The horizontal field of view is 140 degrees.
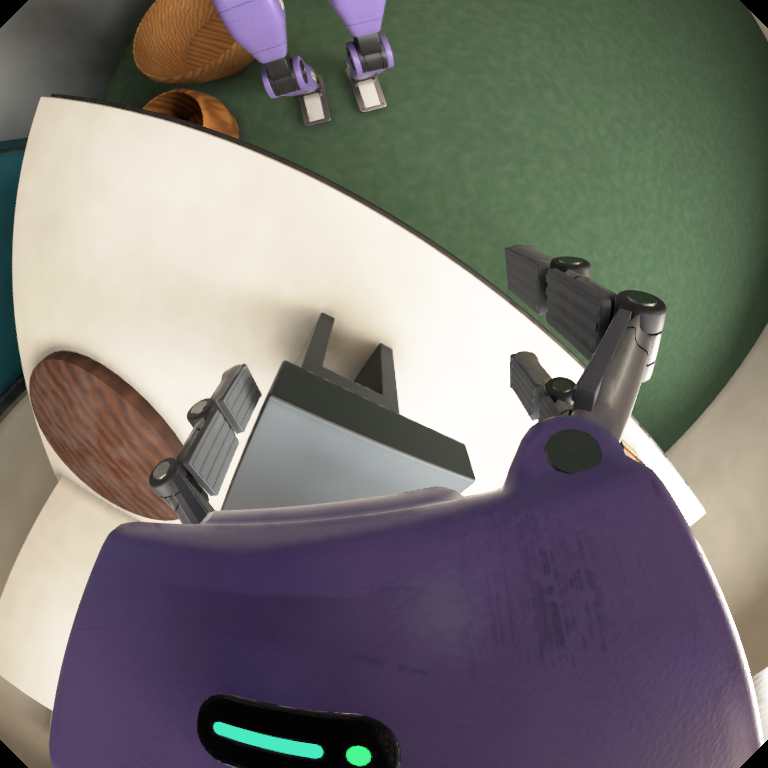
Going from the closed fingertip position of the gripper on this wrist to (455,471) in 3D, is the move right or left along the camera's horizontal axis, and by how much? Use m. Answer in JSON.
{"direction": "right", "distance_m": 0.045}

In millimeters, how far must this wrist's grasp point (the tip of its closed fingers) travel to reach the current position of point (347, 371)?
235

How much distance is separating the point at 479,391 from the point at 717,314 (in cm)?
242.8

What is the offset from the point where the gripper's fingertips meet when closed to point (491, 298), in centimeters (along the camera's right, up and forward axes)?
(12.3, 7.9, 18.2)

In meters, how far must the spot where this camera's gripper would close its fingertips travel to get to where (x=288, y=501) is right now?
0.115

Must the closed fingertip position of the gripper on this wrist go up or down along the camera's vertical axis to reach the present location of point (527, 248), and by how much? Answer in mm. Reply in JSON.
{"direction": "up", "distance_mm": 38}

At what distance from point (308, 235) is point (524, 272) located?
0.243 metres

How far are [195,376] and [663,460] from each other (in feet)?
3.229

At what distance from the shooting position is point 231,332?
1.118 feet

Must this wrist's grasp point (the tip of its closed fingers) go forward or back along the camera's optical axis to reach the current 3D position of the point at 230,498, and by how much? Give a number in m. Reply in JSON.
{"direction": "forward", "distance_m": 0.040}

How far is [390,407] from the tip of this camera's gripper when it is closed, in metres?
0.125

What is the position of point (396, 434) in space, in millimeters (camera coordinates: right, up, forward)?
(7, -28, 171)

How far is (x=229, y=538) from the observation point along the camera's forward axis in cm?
3.3

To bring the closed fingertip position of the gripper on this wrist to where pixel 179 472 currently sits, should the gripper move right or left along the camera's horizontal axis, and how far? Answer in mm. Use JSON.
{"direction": "left", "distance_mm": 68}

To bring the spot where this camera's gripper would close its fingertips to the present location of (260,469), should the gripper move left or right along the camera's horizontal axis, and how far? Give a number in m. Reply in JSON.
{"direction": "left", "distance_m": 0.068}

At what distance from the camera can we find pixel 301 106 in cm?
79.2

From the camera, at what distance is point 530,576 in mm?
22

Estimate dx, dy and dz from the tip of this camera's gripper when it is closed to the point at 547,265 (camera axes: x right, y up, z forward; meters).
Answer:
(0.061, 0.026, -0.051)

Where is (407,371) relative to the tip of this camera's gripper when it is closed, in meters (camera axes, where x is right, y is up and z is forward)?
(0.032, -0.001, 0.235)

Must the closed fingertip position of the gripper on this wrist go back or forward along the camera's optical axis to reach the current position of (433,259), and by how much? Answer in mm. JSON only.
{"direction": "forward", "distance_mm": 157}
